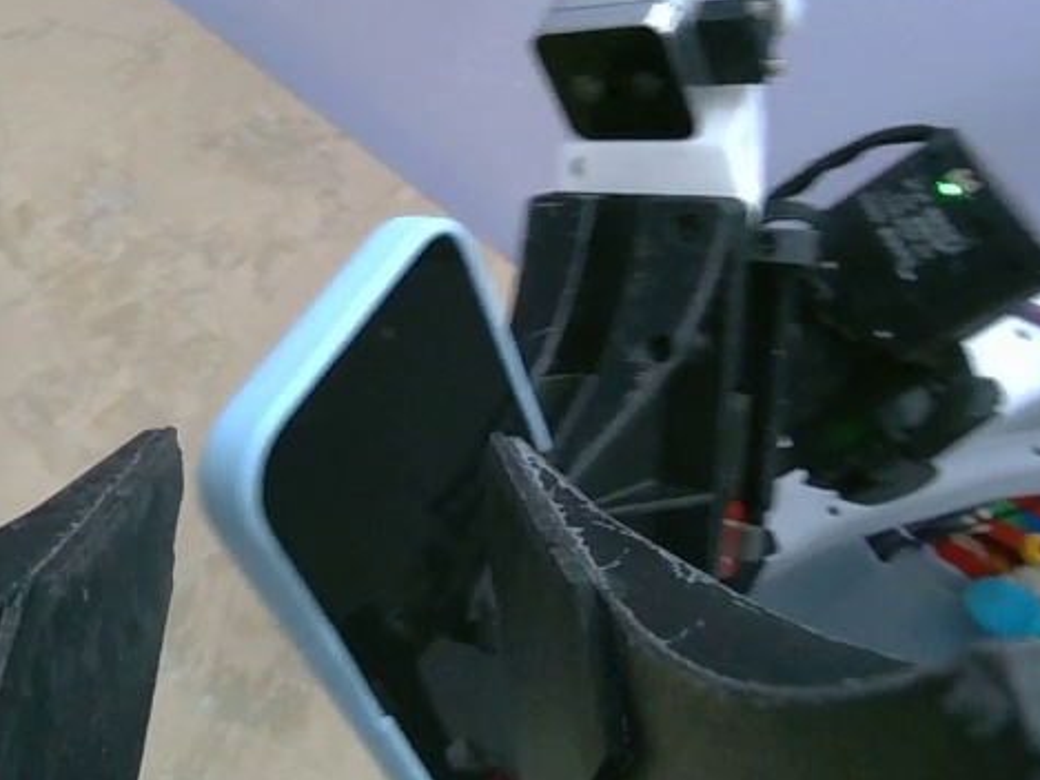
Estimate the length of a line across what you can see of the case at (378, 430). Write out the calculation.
Real size ≈ 8.4 cm
Edges: (325, 688), (423, 217)
Apparent size = √((423 - 325)² + (688 - 217)²) = 481 px
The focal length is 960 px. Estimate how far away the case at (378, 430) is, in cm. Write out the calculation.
Distance = focal length · real size / apparent size = 960 · 8.4 / 481 = 16.8 cm
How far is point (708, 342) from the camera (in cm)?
23.3
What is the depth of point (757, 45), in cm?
24.3
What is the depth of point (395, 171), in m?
0.808
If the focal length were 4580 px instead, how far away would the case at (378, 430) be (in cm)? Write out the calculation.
Distance = focal length · real size / apparent size = 4580 · 8.4 / 481 = 80.0 cm
